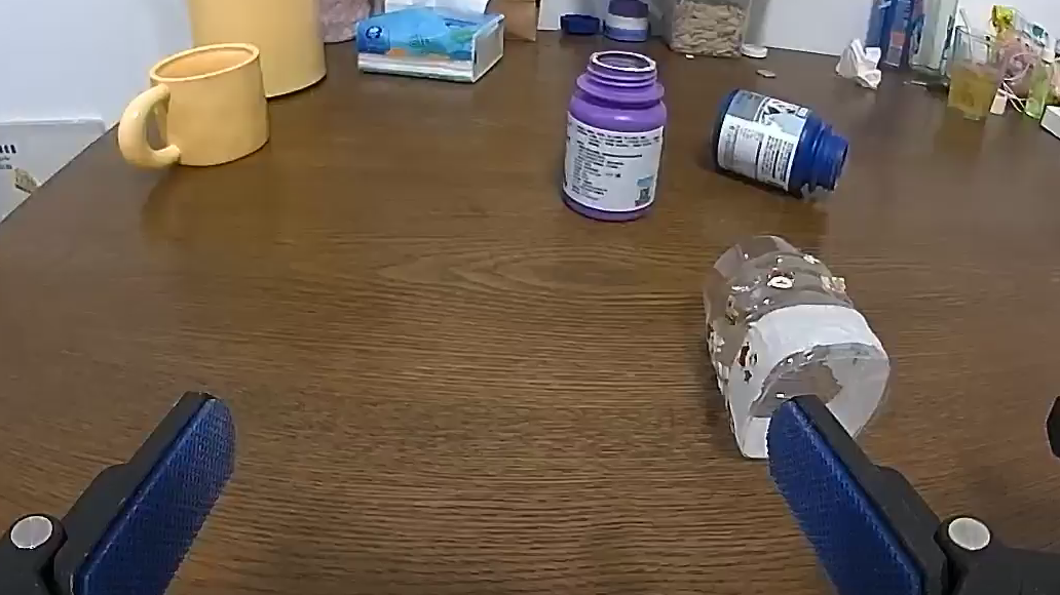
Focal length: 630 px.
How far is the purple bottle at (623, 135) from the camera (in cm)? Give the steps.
Physical size ≈ 5.9 cm
Opposite edges: (567, 131), (662, 139)
Apparent size = √((662 − 567)² + (139 − 131)²) = 95 px
Distance from the camera = focal length × physical size / apparent size = 630 × 5.9 / 95 = 39.1 cm
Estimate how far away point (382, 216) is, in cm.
40.4
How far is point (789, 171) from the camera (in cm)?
42.0
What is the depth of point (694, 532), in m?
0.210
